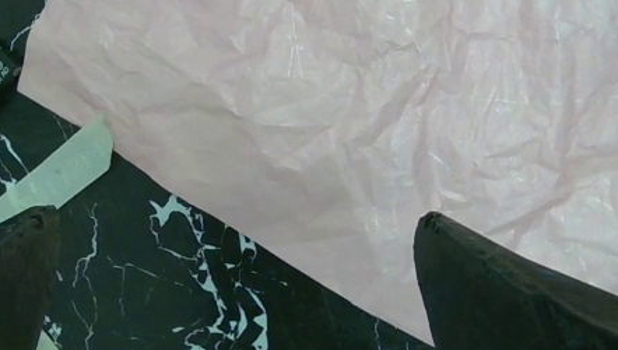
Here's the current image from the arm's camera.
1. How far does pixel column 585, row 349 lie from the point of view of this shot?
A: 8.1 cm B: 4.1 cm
A
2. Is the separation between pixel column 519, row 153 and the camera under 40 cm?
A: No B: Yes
B
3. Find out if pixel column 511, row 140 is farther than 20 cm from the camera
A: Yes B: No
A
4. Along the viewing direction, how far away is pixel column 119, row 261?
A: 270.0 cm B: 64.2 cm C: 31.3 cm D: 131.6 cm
C
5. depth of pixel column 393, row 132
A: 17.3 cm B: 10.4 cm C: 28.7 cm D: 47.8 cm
C
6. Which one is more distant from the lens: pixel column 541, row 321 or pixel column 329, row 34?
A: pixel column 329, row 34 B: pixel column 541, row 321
A
